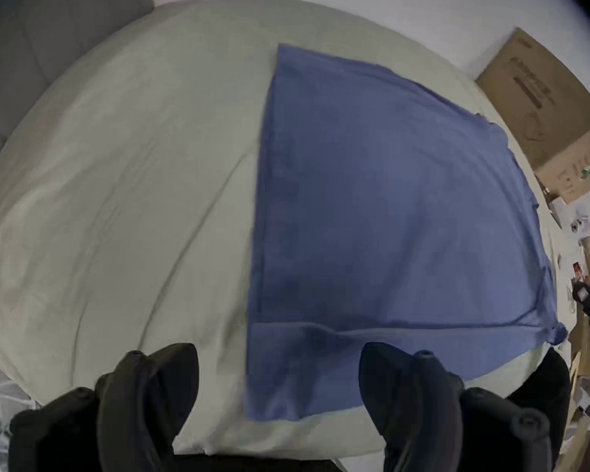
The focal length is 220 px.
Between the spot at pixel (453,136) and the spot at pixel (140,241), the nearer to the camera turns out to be the spot at pixel (140,241).
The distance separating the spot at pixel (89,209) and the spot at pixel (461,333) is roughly 36.4 cm.
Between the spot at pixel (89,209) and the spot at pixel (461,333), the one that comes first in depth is the spot at pixel (89,209).
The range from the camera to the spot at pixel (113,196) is 13.5 cm.
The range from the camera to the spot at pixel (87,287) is 10.7 cm.
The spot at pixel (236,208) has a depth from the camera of 15.3 cm.
